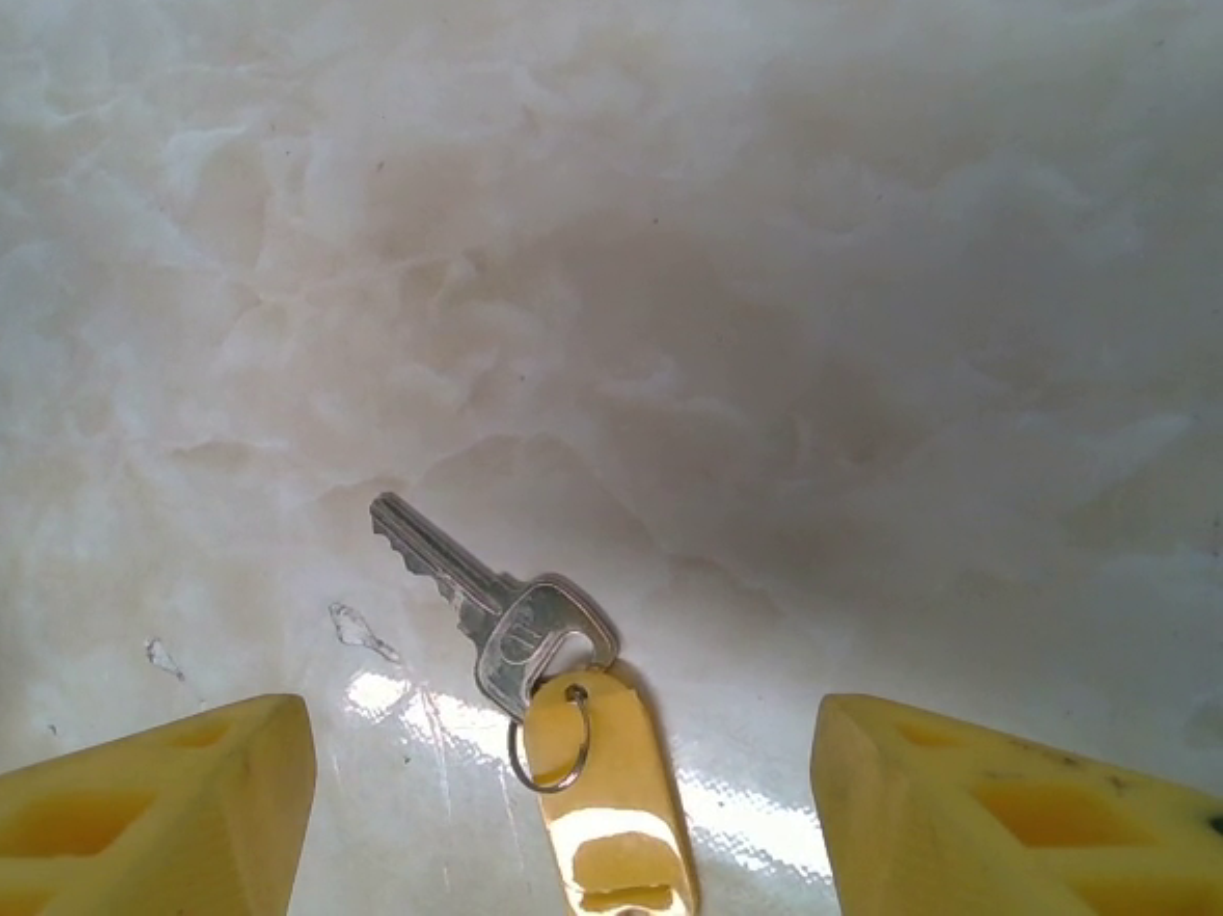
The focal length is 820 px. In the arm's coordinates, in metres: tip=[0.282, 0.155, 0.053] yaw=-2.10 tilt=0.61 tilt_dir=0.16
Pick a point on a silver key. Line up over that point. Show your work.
Silver key: at (513, 620)
Where the gripper would land: (669, 644)
Error right in the picture ≈ -0.028 m
Error up in the picture ≈ 0.002 m
Picture right, in the arm's axes = (cos(yaw), sin(yaw)) = (cos(-2.10), sin(-2.10)) = (-0.505, -0.863)
Picture up, in the arm's axes = (-sin(yaw), cos(yaw)) = (0.863, -0.505)
Move = error right × picture right + error up × picture up = -0.028 × (-0.505, -0.863) + 0.002 × (0.863, -0.505) = (0.016, 0.023) m
Target = tip + move = (0.282, 0.155) + (0.016, 0.023) = (0.298, 0.178) m
Distance to move = √(0.016² + 0.023²) = 0.028 m
Lined up before the move (within 0.02 m)? 0.028 ≥ 0.02, so no
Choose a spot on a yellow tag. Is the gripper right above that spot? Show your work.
Yellow tag: at (615, 823)
Where the gripper would land: (669, 644)
Error right in the picture ≈ -0.008 m
Error up in the picture ≈ -0.029 m
Picture right, in the arm's axes = (cos(yaw), sin(yaw)) = (cos(-2.10), sin(-2.10)) = (-0.505, -0.863)
Picture up, in the arm's axes = (-sin(yaw), cos(yaw)) = (0.863, -0.505)
Move = error right × picture right + error up × picture up = -0.008 × (-0.505, -0.863) + (-0.029) × (0.863, -0.505) = (-0.021, 0.022) m
Target = tip + move = (0.282, 0.155) + (-0.021, 0.022) = (0.261, 0.177) m
Distance to move = √((-0.021)² + 0.022²) = 0.030 m
Lined up (within 0.02 m)? 0.030 ≥ 0.02, so no
